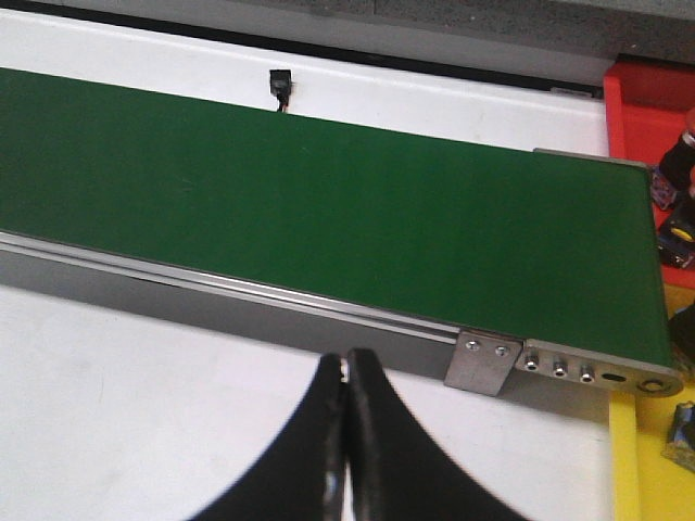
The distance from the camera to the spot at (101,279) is 34.2 cm.
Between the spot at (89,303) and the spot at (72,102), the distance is 15.4 cm.
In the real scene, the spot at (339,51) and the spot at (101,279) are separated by 34.9 cm, point to point.
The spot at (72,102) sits 40.8 cm from the camera.
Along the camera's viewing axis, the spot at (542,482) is 30.6 cm out.
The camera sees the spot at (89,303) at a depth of 37.9 cm.
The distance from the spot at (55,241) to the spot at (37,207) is 3.4 cm.
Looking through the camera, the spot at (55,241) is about 32.6 cm away.
